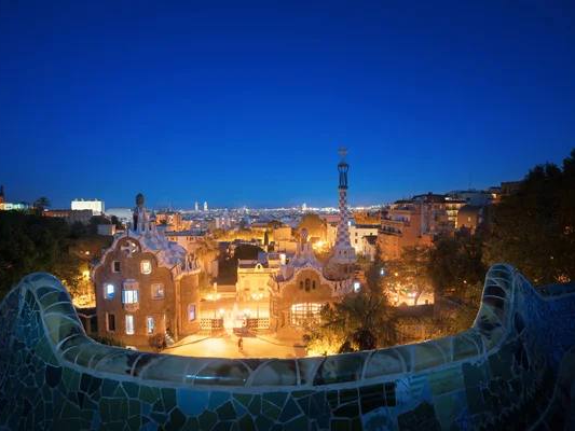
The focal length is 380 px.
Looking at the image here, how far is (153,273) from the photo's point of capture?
20.6m

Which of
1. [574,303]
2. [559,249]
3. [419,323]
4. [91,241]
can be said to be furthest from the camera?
[91,241]

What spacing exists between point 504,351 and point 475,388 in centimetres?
72

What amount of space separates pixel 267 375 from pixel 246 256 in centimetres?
4616

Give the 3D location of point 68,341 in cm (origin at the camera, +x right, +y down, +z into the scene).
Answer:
(-219, 126, 372)

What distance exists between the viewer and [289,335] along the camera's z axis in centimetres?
2150

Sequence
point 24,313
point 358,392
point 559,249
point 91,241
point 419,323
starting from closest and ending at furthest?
point 358,392, point 24,313, point 559,249, point 419,323, point 91,241

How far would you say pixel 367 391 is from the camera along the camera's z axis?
10.7ft

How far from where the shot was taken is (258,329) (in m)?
22.3

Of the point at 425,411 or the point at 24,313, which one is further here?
the point at 24,313

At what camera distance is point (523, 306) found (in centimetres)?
493

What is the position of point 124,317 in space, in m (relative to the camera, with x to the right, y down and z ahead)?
(-8.92, 5.58, 20.48)

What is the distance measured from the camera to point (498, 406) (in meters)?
3.82

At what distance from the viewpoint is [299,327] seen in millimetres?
21571

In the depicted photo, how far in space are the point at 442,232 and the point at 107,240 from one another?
33065mm

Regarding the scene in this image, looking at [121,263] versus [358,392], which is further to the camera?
[121,263]

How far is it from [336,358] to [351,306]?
1113 cm

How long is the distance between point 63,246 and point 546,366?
31730 millimetres

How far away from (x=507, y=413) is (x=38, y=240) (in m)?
20.7

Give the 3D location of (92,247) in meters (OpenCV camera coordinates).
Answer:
(-19.36, 3.17, 36.96)

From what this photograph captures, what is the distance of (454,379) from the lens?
11.7 ft

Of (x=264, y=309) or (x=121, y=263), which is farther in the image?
(x=264, y=309)

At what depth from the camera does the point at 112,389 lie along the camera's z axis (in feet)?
10.8
